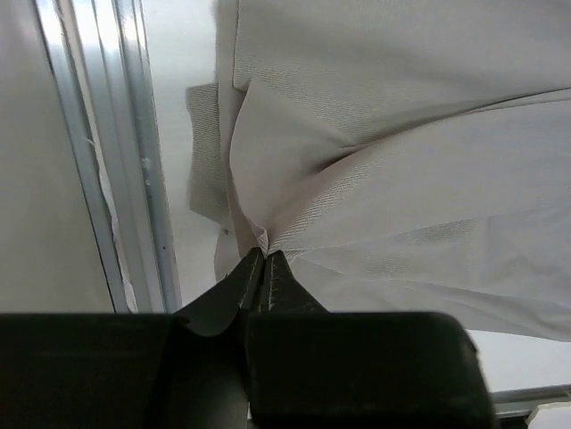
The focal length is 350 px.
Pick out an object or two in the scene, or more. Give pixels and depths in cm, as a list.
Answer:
- trousers (401,179): 19.8 cm

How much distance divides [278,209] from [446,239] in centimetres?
11.9

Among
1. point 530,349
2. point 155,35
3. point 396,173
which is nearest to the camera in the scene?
point 155,35

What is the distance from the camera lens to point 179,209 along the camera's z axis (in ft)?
0.71

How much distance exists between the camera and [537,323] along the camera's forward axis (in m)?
0.28

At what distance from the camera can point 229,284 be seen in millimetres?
101

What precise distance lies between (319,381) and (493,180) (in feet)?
0.73

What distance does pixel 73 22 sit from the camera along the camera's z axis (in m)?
0.17

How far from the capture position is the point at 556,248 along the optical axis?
0.25 meters

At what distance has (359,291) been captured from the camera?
24.3cm

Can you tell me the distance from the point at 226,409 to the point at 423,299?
0.734 ft

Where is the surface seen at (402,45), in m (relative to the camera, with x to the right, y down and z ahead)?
(0.062, -0.086, 0.173)

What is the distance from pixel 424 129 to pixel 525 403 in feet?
1.19

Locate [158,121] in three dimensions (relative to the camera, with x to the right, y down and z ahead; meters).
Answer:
(-0.065, -0.051, 0.187)

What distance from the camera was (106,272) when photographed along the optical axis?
0.26 m

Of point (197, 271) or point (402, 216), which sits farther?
point (197, 271)

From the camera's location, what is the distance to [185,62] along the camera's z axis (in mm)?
174

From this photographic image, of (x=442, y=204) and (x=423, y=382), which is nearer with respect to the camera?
(x=423, y=382)
